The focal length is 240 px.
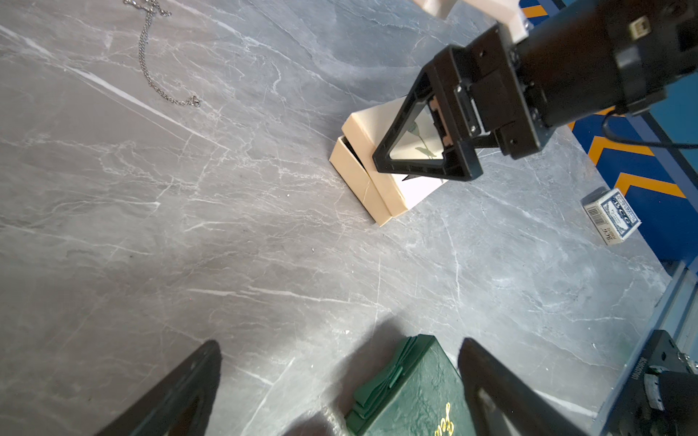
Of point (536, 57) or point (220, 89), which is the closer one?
point (536, 57)

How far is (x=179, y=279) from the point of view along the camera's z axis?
0.577 feet

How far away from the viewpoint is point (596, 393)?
0.905ft

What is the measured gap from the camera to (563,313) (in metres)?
0.301

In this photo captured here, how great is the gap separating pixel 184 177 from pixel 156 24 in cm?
15.9

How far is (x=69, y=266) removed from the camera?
6.19 inches

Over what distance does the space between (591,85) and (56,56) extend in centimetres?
36.8

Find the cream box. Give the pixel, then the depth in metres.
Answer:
(355, 188), 0.242 metres

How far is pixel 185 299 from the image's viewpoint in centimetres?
17.3

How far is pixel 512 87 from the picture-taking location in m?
0.124

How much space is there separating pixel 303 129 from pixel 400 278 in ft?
0.566

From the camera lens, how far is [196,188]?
201 millimetres

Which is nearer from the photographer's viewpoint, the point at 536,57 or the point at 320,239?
the point at 536,57

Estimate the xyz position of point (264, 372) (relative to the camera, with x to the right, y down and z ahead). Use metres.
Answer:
(-0.055, 0.107, 0.175)

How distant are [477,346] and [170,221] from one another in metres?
0.208

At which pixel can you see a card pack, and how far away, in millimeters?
(611, 217), 380 millimeters

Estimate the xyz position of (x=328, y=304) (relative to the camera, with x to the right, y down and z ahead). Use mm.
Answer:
(-11, 72, 207)

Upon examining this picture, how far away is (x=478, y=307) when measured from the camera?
0.851 feet

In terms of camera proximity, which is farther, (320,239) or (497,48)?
(320,239)
